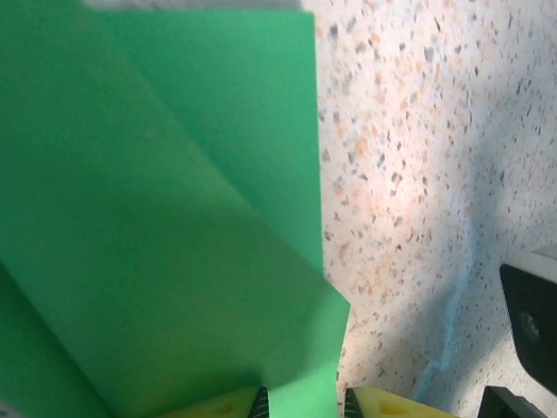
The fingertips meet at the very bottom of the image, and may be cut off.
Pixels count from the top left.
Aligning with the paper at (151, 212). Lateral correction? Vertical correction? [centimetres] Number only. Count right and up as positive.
[-2.4, 5.0]

